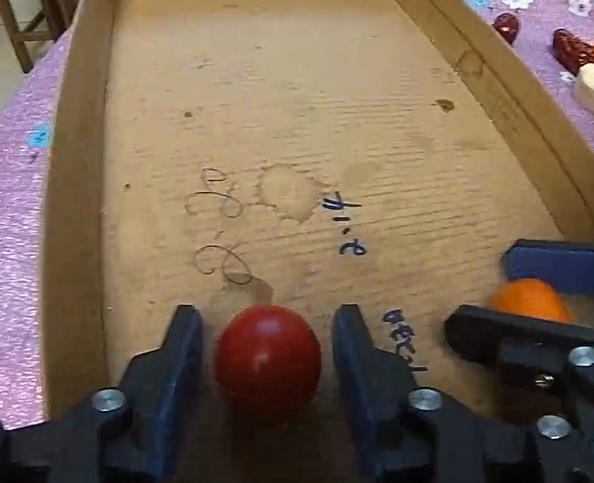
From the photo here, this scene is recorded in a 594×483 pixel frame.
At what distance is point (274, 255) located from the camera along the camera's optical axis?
5.89 inches

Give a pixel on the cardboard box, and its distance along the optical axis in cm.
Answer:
(77,138), 14.3 cm

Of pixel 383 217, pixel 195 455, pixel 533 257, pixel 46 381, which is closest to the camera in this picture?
pixel 46 381

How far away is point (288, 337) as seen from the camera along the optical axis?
108mm

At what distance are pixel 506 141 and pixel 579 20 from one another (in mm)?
213

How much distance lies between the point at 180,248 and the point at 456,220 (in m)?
0.107

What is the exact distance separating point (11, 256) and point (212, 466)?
0.107 metres

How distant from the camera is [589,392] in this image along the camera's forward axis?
76 millimetres

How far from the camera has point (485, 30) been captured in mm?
200

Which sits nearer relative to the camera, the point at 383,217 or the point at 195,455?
the point at 195,455

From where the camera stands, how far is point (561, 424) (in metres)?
0.070

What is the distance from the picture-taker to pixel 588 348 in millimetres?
87

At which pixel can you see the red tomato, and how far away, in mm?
[267,358], 104 mm

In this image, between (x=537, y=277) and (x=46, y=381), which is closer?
(x=46, y=381)

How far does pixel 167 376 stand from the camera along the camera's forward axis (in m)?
0.091

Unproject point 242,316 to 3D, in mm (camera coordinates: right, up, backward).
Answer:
(-14, -20, -113)

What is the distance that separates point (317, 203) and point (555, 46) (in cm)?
23.3

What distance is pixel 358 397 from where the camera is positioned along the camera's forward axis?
0.291 ft

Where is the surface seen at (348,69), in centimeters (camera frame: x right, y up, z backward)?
(2.7, 8.8, -21.1)
